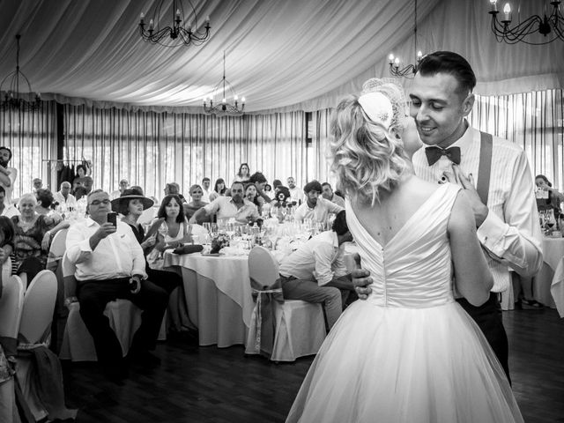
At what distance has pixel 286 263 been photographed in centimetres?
548

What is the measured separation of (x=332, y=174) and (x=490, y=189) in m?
0.48

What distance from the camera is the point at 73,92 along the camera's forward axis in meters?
15.5

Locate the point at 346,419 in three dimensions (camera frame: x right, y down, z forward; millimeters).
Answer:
(178, 573, 1789)

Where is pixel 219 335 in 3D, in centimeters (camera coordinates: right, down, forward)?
(-55, 111, 582)

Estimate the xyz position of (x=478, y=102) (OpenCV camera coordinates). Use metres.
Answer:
(3.79, -2.10, 12.59)

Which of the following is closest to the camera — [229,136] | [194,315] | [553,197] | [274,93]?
[194,315]

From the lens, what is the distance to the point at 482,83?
12016 mm

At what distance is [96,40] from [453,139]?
9711 millimetres

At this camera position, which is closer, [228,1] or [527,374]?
[527,374]

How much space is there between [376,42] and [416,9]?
3.87ft

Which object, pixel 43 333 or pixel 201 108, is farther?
pixel 201 108

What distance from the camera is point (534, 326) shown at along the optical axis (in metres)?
6.39

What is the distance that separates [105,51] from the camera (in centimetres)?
1136

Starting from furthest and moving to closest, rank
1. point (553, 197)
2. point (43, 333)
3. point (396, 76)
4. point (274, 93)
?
1. point (274, 93)
2. point (396, 76)
3. point (553, 197)
4. point (43, 333)

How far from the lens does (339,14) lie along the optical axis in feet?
35.7

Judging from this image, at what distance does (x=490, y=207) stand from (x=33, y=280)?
8.52 feet

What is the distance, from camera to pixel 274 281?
528 centimetres

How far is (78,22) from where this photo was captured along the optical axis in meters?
9.71

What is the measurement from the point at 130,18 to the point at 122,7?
626 mm

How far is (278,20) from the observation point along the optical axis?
35.6ft

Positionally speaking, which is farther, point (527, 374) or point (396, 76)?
point (396, 76)

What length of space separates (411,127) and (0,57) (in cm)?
1068
